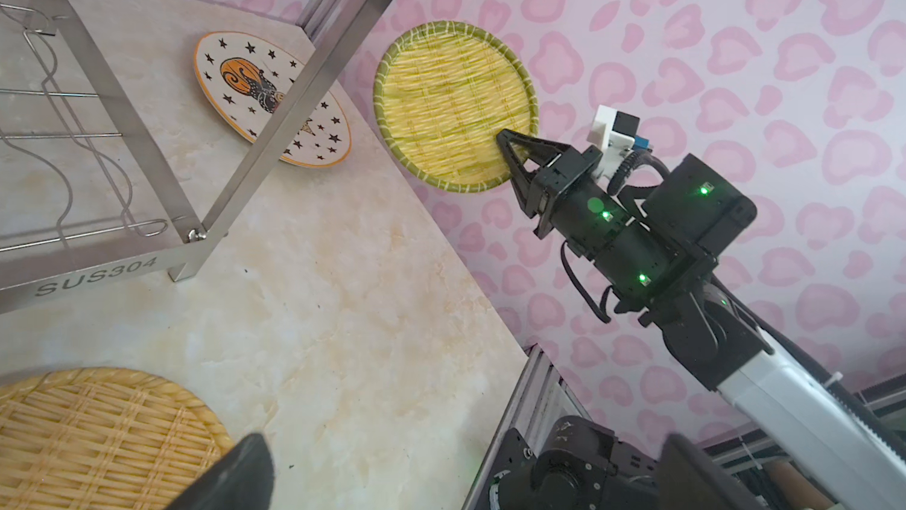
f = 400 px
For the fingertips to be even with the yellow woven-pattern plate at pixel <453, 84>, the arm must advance 39 centimetres.
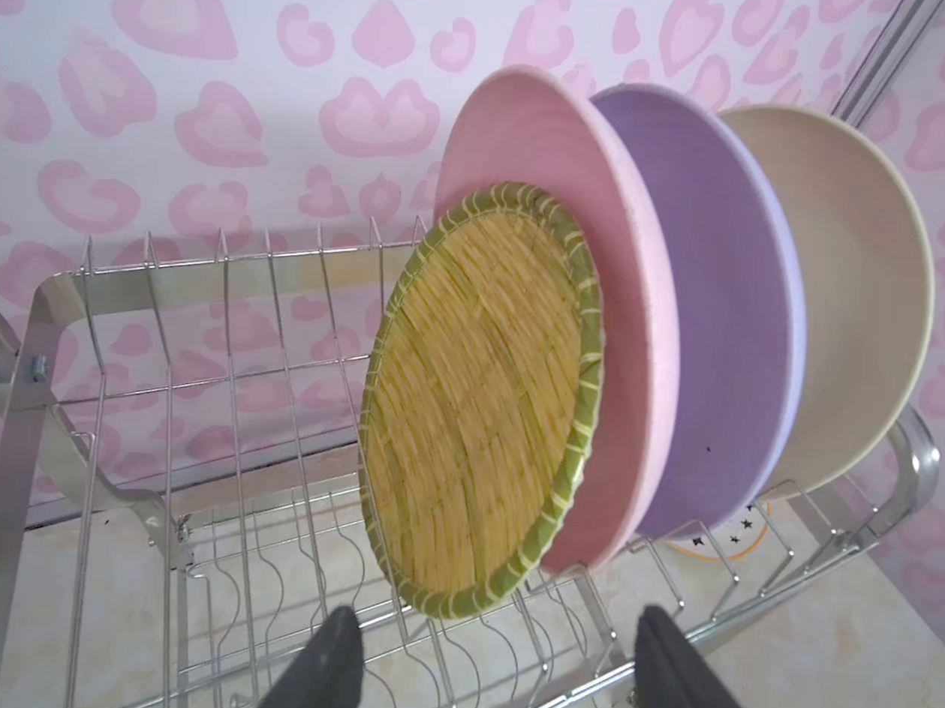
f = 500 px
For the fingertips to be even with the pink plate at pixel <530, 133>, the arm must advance 15 centimetres.
